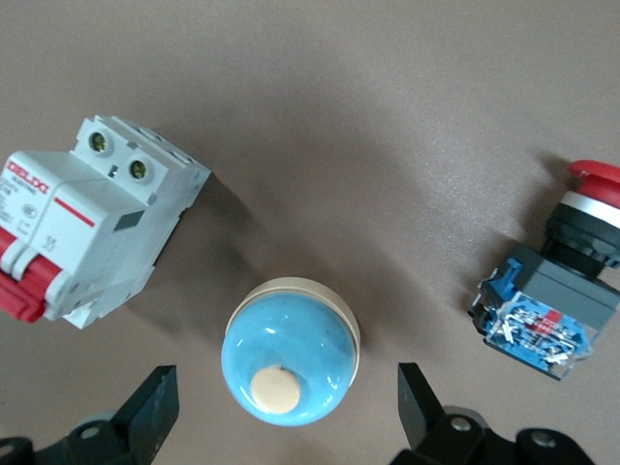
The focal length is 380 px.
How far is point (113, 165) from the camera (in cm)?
13.5
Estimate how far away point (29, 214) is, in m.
0.116
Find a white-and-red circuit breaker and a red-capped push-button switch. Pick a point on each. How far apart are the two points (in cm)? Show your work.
White-and-red circuit breaker: pixel (81, 232), depth ≈ 11.5 cm
Red-capped push-button switch: pixel (558, 290), depth ≈ 13.5 cm
Offset across the image ≈ 16.2 cm
Depth offset = 13.5 - 11.5 = 2.0 cm
Distance = √(offset across the image² + depth offset²) = √(16.2² + 2.0²) = 16.3 cm
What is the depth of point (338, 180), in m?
0.166
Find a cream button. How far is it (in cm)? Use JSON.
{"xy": [275, 389], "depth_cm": 14.6}
